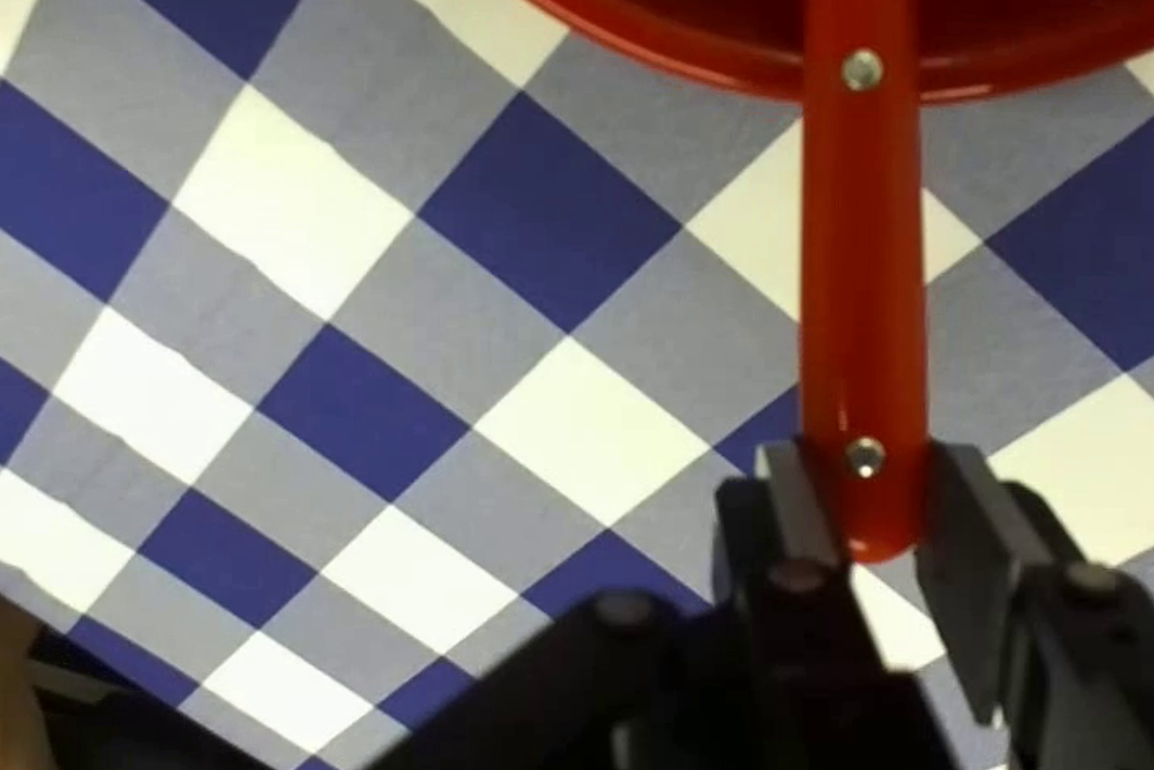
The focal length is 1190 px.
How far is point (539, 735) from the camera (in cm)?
10.0
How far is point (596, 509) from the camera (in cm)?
30.2
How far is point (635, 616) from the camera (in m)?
0.12
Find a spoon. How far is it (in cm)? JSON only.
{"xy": [864, 195], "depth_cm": 15.7}
